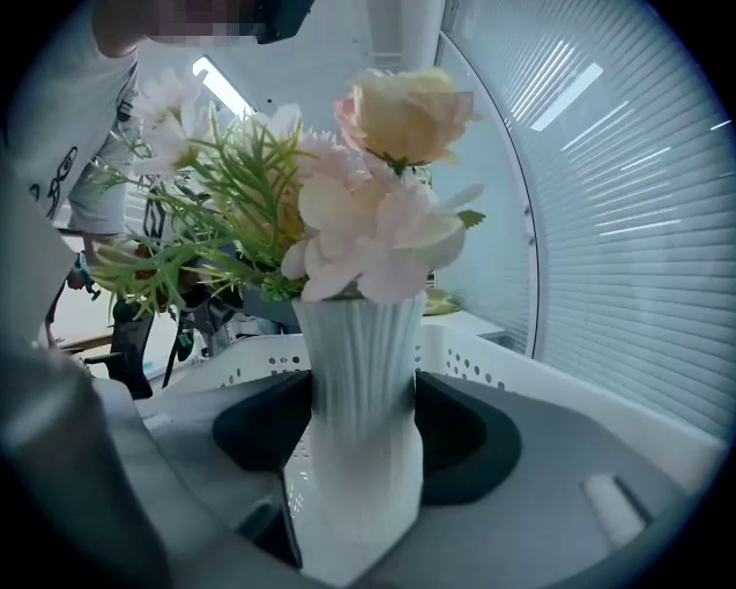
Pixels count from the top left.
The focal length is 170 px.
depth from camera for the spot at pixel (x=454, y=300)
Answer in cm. The estimated depth of the spot at pixel (x=454, y=300) from the camera is 110.5 cm.
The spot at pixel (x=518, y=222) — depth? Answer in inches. From where the picture was taken, the spot at pixel (x=518, y=222) is about 18.4 in away.
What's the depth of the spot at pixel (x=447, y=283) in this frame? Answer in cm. The spot at pixel (x=447, y=283) is at a depth of 121.8 cm.
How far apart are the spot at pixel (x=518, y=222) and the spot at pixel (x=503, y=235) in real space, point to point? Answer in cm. As the crow flies, the spot at pixel (x=518, y=222) to the spot at pixel (x=503, y=235) is 10.2 cm.
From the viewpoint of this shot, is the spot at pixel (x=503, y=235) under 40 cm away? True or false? False
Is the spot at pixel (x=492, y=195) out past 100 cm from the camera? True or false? False
